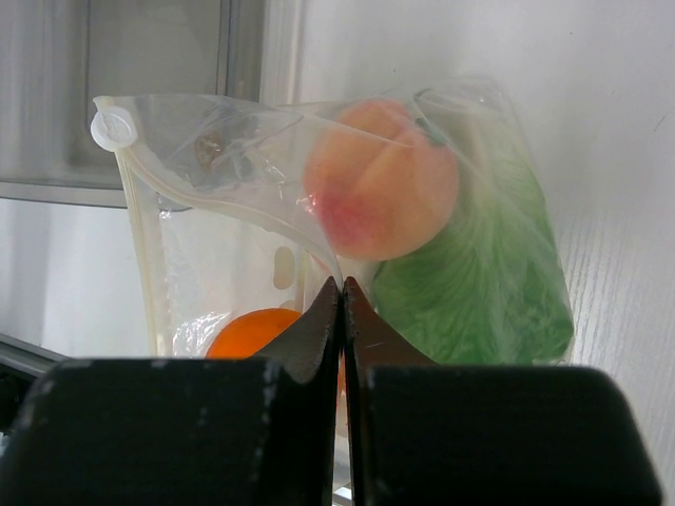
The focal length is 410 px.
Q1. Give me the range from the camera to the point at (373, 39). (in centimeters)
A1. 35.2 centimeters.

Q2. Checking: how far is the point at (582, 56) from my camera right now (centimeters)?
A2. 29.8 centimeters.

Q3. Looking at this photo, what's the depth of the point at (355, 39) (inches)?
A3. 14.1 inches.

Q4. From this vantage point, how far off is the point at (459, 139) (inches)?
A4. 10.9 inches.

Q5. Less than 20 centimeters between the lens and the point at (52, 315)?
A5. No.

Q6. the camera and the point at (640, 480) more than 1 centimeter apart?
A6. Yes.

